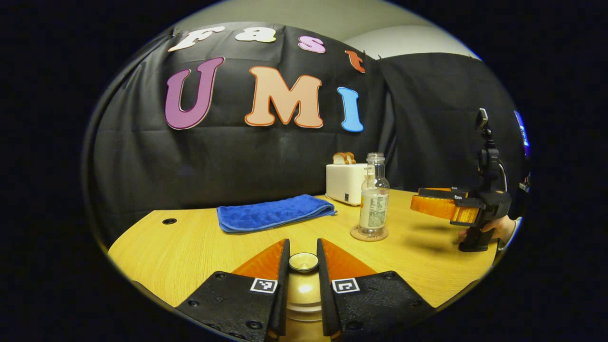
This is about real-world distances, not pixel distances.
The distance of the spot at (386, 232) from the spot at (184, 139) is about 27.5in.
distance from the spot at (236, 204) to the spot at (263, 161) is roughly 8.6in
Checking the spot at (184, 139) against the spot at (386, 232), the farther from the camera turns out to be the spot at (184, 139).
The distance separating the spot at (193, 128) and the spot at (364, 216) is roughly 24.5in.
Seen from the camera, the spot at (263, 161) lies further off than the spot at (364, 216) by about 11.4in.
The range from the camera to the spot at (193, 128) is 17.0in.
Looking at the spot at (236, 204) and the spot at (379, 110), the camera sits closer to the spot at (236, 204).
